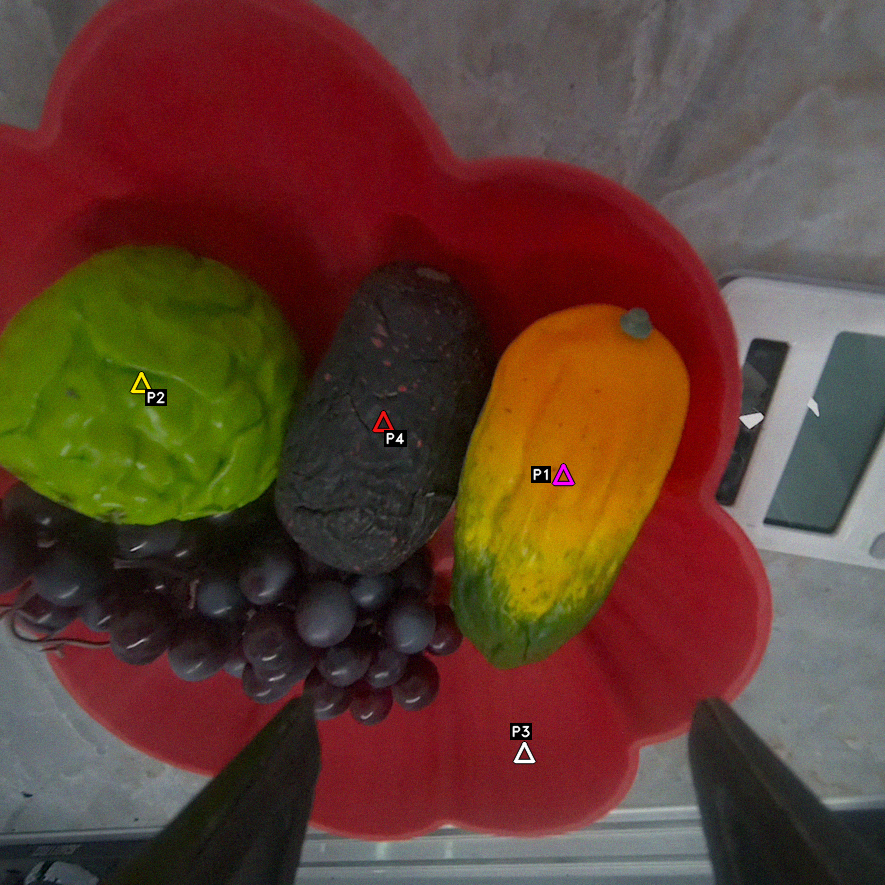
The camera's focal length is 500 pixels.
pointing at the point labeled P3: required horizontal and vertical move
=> right 0.9 centimeters, then down 9.5 centimeters
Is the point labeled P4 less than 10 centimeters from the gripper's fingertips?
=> yes
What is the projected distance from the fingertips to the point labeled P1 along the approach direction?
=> 3.1 centimeters
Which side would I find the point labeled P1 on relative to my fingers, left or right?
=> right
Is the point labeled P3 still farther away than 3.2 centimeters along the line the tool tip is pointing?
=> yes
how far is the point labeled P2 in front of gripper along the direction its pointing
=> 4.2 centimeters
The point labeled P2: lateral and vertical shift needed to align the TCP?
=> left 7.8 centimeters, then up 5.0 centimeters
